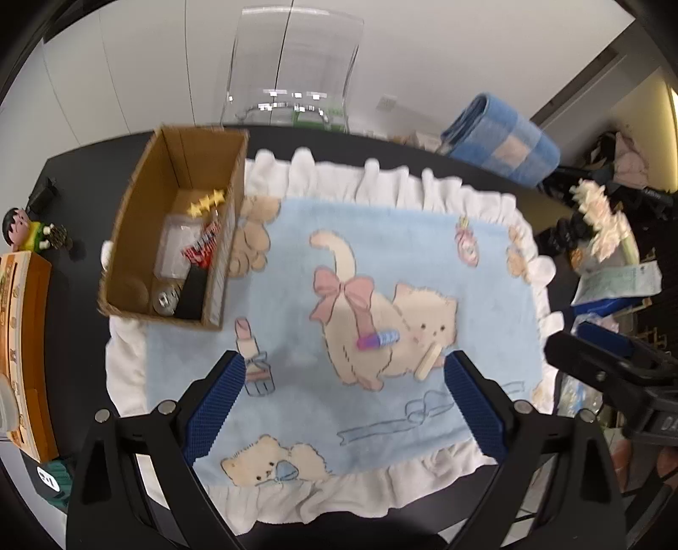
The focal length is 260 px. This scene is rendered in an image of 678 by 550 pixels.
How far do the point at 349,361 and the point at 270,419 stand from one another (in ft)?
0.419

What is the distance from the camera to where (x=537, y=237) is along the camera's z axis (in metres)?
0.555

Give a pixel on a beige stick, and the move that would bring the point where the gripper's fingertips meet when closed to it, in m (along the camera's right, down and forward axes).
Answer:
[428,365], offset (0.122, 0.089, 0.220)

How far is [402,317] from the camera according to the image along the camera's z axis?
0.366 m

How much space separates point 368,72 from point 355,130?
35.1 cm

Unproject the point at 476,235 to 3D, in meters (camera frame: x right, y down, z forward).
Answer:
(0.257, -0.087, 0.459)

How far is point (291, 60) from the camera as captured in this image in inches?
31.59

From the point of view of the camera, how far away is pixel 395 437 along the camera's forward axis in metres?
0.311

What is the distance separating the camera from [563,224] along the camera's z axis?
48.1 cm

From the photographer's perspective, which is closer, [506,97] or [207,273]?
[207,273]

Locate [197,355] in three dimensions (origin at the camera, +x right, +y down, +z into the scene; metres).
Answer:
(-0.178, 0.091, 0.269)

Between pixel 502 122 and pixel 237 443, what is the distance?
0.964m

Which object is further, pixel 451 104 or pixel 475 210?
pixel 451 104

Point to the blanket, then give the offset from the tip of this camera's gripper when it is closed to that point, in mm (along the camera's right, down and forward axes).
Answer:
[381,237], offset (55, -100, 262)

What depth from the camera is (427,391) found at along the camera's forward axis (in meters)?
0.344

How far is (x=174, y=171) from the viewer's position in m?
0.263

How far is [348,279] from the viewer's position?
0.358 meters

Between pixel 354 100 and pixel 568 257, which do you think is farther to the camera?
pixel 354 100

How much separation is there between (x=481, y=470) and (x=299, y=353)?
40.1 cm
